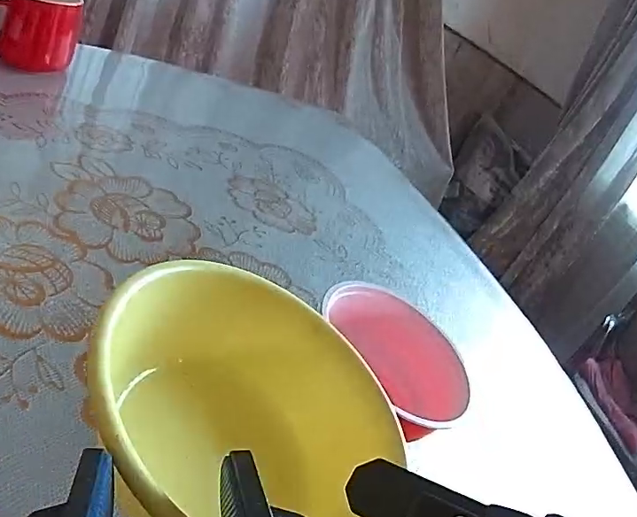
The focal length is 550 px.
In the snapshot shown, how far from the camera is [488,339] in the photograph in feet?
1.762

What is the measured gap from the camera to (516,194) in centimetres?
242.4

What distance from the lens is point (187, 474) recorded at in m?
0.160

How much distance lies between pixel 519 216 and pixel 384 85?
94.7cm

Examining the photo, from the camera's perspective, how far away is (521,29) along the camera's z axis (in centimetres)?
250.0

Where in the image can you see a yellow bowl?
(240, 395)

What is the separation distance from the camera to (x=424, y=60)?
6.348 ft

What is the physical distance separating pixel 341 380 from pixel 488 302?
1.458 feet

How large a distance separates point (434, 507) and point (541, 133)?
110.72 inches

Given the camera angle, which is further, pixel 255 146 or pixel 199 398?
pixel 255 146

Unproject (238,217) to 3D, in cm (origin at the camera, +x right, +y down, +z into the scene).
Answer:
(-6.7, -3.5, 46.1)

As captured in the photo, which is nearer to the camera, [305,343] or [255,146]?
[305,343]

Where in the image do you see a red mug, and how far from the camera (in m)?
(32, 27), 0.479 m

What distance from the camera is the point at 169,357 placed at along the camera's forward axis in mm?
180

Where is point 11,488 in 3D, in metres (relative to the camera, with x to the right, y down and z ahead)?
(-0.124, 0.096, 0.185)

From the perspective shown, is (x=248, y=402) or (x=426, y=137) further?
(x=426, y=137)

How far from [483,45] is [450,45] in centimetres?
20.8

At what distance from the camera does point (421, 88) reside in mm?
1999

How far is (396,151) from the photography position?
2.019 m
